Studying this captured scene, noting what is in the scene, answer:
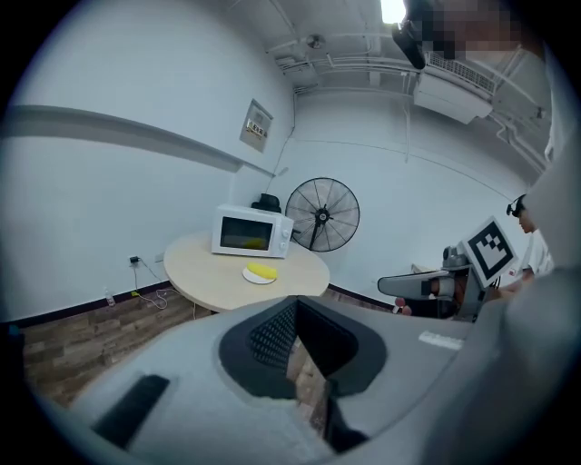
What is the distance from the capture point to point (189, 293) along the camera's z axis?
0.368m

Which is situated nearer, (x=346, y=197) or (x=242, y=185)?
(x=346, y=197)

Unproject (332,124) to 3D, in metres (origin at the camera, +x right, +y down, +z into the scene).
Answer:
(0.574, -1.563, 1.690)

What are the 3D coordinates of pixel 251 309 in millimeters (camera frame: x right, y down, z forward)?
(-30, 54, 85)

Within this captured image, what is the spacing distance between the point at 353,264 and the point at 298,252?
111.5 centimetres

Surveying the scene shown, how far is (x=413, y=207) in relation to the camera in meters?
1.407

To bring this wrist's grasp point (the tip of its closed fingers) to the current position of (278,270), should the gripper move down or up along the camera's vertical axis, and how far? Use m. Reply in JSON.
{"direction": "down", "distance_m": 0.156}

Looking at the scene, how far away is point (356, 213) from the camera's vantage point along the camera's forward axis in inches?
52.58

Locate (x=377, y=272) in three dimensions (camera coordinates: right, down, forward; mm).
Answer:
(1135, 564, 1660)

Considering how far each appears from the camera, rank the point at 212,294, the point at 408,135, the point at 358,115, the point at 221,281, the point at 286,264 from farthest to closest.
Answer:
the point at 358,115, the point at 408,135, the point at 286,264, the point at 221,281, the point at 212,294

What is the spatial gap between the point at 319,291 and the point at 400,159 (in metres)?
1.932

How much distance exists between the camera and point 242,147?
136.8 centimetres

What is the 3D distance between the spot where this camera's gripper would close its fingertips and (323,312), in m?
0.032

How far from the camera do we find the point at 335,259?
73.73 inches

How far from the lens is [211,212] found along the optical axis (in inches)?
56.28

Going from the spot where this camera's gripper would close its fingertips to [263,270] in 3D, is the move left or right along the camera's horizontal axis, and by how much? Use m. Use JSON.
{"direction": "left", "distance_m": 0.145}

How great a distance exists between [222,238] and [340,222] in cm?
114.0

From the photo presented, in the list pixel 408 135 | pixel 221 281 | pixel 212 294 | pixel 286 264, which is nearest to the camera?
pixel 212 294

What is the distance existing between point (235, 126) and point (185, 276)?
1492 millimetres

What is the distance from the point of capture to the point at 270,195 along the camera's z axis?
195.9 centimetres

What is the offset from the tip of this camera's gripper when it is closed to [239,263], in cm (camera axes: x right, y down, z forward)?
(-28.7, 11.7, 55.3)

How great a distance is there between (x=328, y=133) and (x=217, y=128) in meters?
1.487

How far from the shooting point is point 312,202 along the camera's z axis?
1.389 metres

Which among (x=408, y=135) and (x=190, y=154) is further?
(x=408, y=135)

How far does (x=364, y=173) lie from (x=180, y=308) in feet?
8.366

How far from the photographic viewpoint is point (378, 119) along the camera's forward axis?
1422 millimetres

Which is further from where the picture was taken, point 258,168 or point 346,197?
point 258,168
